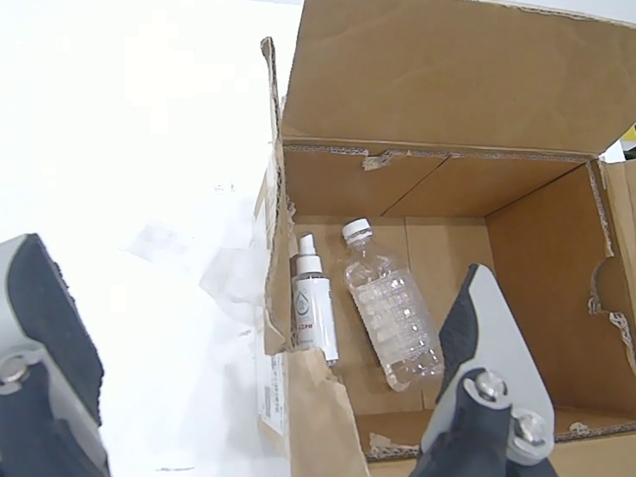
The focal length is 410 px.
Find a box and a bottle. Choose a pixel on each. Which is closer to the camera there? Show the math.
Box: at (461, 125), depth: about 32.6 cm
Bottle: at (404, 337), depth: about 40.9 cm
Depths: 32.6 < 40.9
Closer: box
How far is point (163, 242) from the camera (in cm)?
45.5
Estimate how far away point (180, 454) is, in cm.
40.3
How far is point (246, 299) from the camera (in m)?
0.454
